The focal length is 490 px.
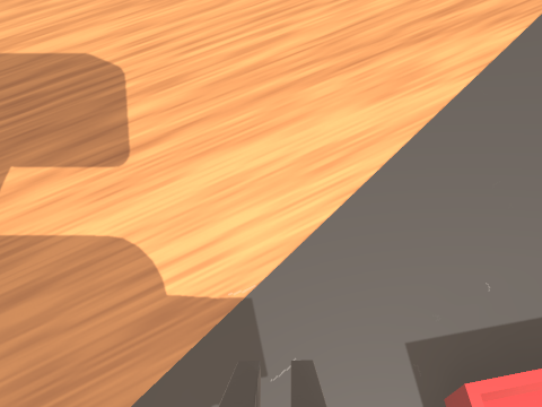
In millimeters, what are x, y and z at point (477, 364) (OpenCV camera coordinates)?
(68, 53, 157)

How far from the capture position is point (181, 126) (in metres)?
0.218

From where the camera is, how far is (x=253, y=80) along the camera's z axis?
23.0cm

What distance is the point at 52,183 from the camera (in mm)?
206

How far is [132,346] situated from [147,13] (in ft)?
0.564

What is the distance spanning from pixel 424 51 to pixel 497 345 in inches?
5.60

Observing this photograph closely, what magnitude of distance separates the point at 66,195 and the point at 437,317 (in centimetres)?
14.9

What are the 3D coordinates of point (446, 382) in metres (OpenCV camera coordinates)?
(0.056, 0.058, 0.155)

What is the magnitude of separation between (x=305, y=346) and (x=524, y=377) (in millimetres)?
67

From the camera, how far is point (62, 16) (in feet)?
0.854

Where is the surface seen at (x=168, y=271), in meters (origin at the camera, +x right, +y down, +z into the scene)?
(-0.037, 0.025, 0.182)

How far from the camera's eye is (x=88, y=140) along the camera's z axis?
217 mm

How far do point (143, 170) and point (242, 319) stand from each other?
77mm

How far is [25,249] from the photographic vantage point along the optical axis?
19.1 cm

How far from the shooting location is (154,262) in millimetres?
185

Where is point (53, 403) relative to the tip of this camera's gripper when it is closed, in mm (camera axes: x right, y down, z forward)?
(-70, 14, 37)

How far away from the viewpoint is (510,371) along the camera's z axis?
15.6 centimetres

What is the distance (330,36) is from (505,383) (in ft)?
0.579

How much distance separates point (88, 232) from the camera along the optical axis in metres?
0.193
